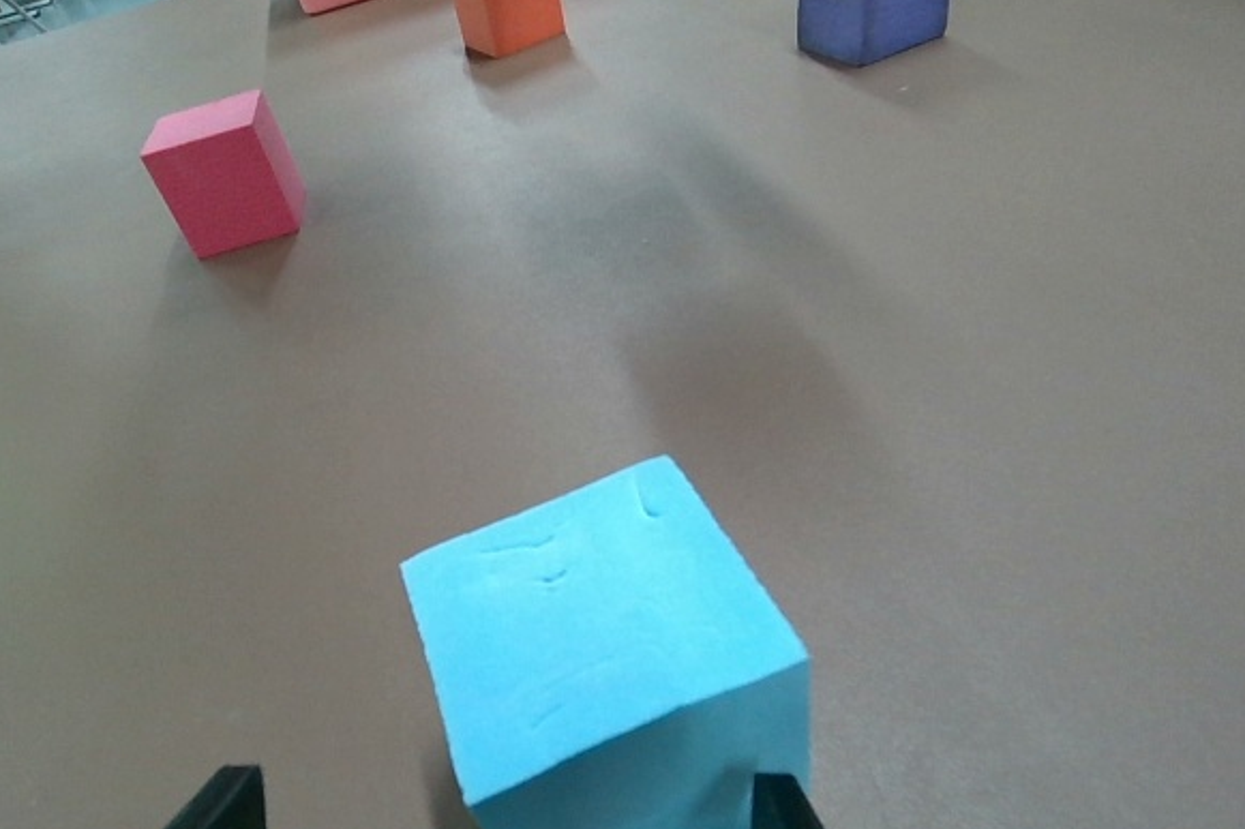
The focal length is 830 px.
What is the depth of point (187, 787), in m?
0.211
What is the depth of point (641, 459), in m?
0.264
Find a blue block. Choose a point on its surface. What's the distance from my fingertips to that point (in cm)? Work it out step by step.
Where the fingertips would meet: at (516, 789), depth: about 16.4 cm
Blue block: at (858, 13), depth: about 43.0 cm
Forward = object depth - fingertip depth = 43.0 - 16.4 = 26.6 cm
Right of the fingertips: about 16.1 cm
Down from the fingertips: about -30.8 cm
Total distance = sqrt(forward^2 + right^2 + down^2) = sqrt(26.6^2 + 16.1^2 + (-30.8)^2) = 43.8 cm
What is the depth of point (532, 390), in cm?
30.0
